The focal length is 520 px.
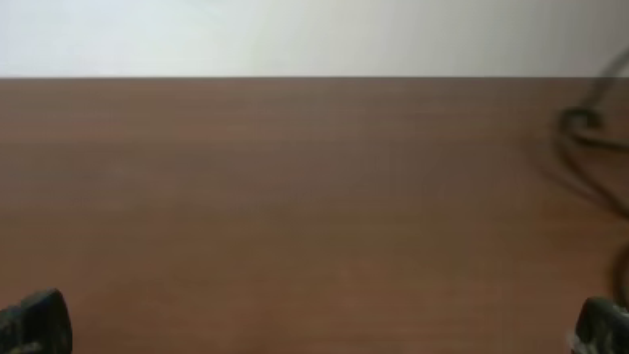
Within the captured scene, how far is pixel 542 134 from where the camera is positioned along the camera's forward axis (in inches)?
20.35

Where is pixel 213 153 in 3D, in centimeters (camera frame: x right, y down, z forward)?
(-9.2, -2.2, 47.9)

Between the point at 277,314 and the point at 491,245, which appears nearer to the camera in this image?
the point at 277,314

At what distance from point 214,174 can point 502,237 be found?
238 millimetres

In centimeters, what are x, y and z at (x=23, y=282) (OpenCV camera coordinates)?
(-18.8, 6.7, 34.5)

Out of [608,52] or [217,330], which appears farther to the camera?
[608,52]

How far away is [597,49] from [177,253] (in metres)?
0.550

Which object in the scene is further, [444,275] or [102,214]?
[102,214]

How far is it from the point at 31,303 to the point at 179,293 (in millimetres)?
259

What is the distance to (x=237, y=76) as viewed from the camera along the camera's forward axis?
0.623 m

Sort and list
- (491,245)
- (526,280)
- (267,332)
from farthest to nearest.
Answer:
(491,245) > (526,280) > (267,332)

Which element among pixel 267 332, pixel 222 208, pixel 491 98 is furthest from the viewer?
pixel 491 98

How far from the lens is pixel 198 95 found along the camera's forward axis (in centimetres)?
58.0

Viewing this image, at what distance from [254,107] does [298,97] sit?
0.171 ft

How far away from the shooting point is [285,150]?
0.486m

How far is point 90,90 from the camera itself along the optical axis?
0.588m

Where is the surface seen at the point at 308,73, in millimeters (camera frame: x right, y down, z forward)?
(-8, -126, 624)

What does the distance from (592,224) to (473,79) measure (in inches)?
11.00

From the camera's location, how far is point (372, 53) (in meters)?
0.614

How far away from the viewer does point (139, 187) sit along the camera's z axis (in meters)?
0.434

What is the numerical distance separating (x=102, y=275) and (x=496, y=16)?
497mm

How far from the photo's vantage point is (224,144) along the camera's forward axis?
0.493 m

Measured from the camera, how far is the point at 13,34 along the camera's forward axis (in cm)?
58.4
